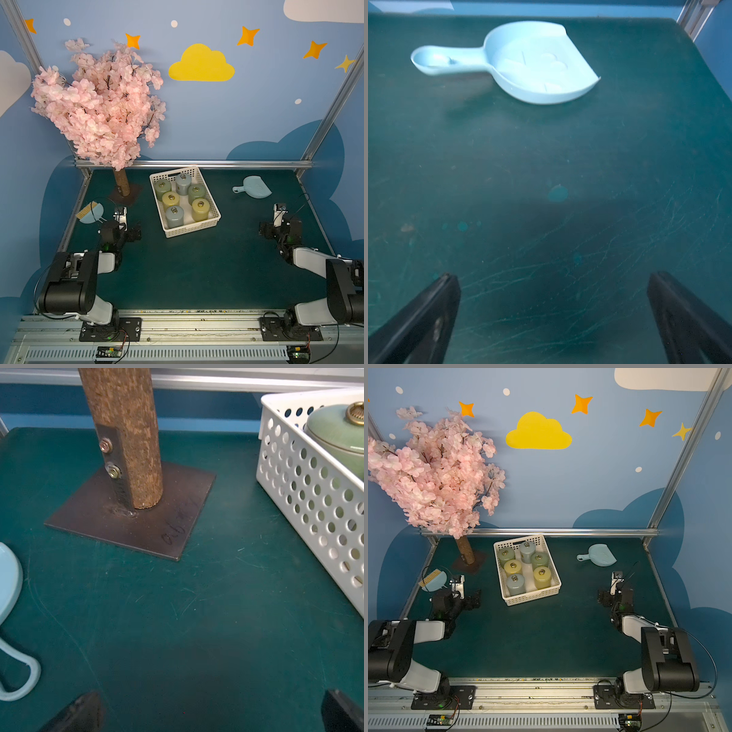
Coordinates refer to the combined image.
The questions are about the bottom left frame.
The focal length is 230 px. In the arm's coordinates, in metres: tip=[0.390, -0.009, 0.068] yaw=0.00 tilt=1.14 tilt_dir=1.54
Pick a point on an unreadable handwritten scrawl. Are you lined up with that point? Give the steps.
Unreadable handwritten scrawl: pixel (178, 523)
Going straight down, the gripper lands at: (209, 715)
Error right in the image ~ -0.032 m
Error up in the image ~ 0.154 m
Image right, in the arm's axes = (cos(yaw), sin(yaw)) = (cos(0.00), sin(0.00)) = (1.000, 0.000)
Image up, in the arm's axes = (-sin(yaw), cos(yaw)) = (0.000, 1.000)
Move = error right * image right + error up * image up = -0.032 * (1.000, 0.000) + 0.154 * (0.000, 1.000) = (-0.032, 0.154) m
Target = tip + move = (0.390, -0.009) + (-0.032, 0.154) = (0.358, 0.145) m
Distance to move = sqrt((-0.032)**2 + 0.154**2) = 0.157 m
Lined up (within 0.02 m)? 0.157 >= 0.02, so no
